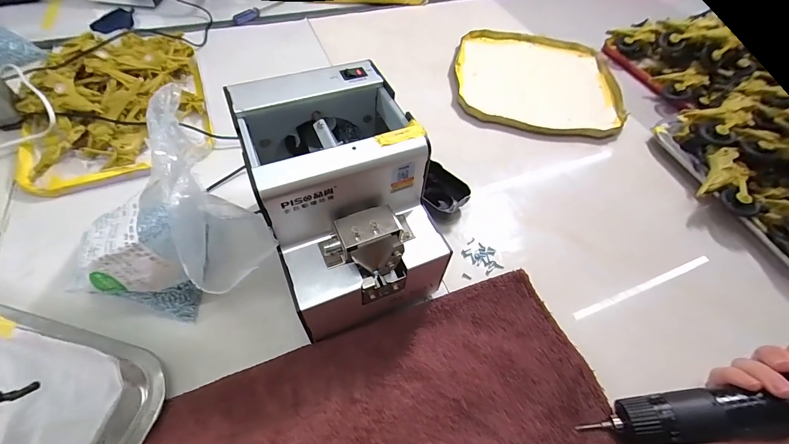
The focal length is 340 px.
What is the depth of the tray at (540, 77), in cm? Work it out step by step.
Opposite edges: (453, 70), (622, 98)
Physical size ≈ 27.3 cm
Apparent size = √((622 − 453)² + (98 − 70)²) = 171 px
Depth = focal length × physical size / apparent size = 340 × 27.3 / 171 = 54.3 cm
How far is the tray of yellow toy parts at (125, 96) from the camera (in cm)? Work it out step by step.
Opposite edges: (20, 128), (212, 128)
Physical size ≈ 24.3 cm
Apparent size = 212 − 20 = 192 px
Depth = focal length × physical size / apparent size = 340 × 24.3 / 192 = 43.0 cm
